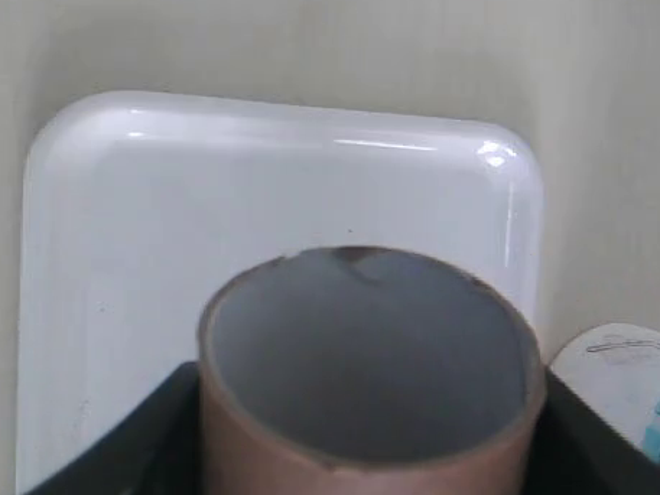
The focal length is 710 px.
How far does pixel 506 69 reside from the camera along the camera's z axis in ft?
0.941

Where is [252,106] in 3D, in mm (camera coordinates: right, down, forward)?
(-27, -50, 250)

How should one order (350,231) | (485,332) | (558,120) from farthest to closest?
(558,120)
(350,231)
(485,332)

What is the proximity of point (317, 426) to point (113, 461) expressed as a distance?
0.94 inches

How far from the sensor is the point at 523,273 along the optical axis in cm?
29.7

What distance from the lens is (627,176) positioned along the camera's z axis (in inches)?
12.41

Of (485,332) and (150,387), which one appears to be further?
(150,387)

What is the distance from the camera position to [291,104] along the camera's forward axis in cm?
25.8

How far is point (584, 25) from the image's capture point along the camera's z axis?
29.7 cm

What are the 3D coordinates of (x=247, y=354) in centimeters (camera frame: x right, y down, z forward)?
(-1.1, 1.4, 9.8)

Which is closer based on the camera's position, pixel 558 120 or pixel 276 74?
pixel 276 74

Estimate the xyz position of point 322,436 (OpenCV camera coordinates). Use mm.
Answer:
(-1, 23, 87)

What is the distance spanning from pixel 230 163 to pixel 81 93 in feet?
0.172

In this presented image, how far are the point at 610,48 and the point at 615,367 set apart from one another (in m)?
0.137

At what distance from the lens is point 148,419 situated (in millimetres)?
96

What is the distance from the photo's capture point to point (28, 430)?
23.8 centimetres

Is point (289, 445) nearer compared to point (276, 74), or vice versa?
point (289, 445)

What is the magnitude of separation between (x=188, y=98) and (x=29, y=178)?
0.183ft

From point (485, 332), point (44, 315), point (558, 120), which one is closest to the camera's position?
point (485, 332)

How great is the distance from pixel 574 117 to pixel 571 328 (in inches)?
3.67

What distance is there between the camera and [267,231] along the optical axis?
0.259m

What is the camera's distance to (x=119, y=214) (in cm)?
24.0

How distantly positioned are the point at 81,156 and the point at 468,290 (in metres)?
0.163
